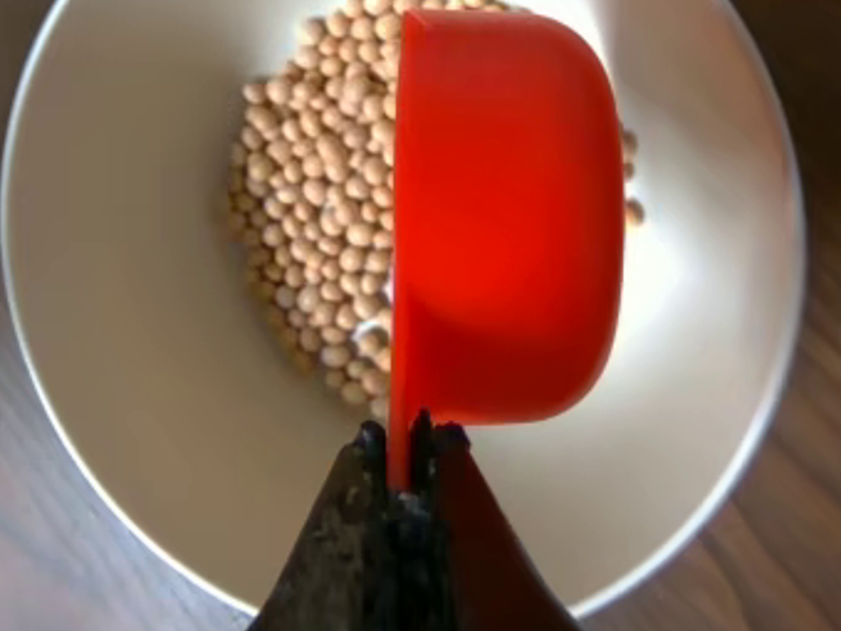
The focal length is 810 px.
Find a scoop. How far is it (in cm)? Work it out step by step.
Location: (510, 139)
Opposite edges: (504, 421), (512, 13)
Size in pixels = √((512 − 504)² + (421 − 13)²) = 408 px
Real size ≈ 5.4 cm
Depth = focal length × real size ÷ size in pixels = 810 × 5.4 ÷ 408 = 10.7 cm
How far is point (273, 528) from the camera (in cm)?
19.0
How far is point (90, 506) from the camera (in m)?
0.314
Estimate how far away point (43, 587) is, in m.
0.326
